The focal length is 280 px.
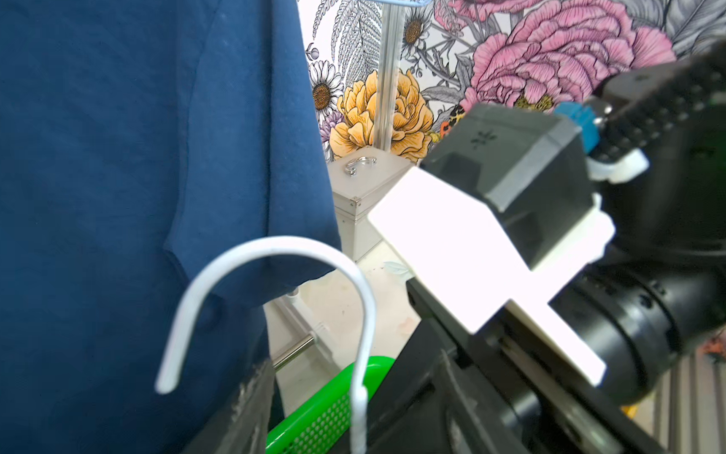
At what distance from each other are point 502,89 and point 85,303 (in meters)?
0.71

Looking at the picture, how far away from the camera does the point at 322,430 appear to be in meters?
0.34

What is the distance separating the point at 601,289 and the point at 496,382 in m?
0.07

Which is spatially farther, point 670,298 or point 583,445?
point 670,298

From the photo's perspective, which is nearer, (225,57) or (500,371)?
(500,371)

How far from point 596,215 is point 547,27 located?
0.60 m

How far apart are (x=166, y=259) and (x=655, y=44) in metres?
0.69

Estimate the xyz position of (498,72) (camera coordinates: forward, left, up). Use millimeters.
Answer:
(581, -280, 301)

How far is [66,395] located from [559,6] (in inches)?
31.79

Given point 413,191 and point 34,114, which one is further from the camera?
point 34,114

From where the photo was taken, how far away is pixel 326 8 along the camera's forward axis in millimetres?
560

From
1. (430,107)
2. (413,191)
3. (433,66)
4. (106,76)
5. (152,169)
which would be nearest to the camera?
(413,191)

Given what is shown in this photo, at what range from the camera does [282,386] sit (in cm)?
44.0

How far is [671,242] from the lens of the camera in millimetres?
115

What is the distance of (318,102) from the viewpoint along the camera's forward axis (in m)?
0.64

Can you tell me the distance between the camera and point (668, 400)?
18.30 inches

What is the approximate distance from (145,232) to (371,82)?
0.66 m

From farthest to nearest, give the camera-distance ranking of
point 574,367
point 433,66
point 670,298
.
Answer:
1. point 433,66
2. point 670,298
3. point 574,367

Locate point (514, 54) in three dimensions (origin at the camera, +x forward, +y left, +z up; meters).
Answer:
(0.552, -0.297, 0.318)

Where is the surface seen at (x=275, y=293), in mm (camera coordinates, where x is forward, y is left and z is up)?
(233, 72, -50)

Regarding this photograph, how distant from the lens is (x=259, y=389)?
0.08 meters

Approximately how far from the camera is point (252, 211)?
0.611 feet

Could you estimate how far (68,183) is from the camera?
0.616 ft
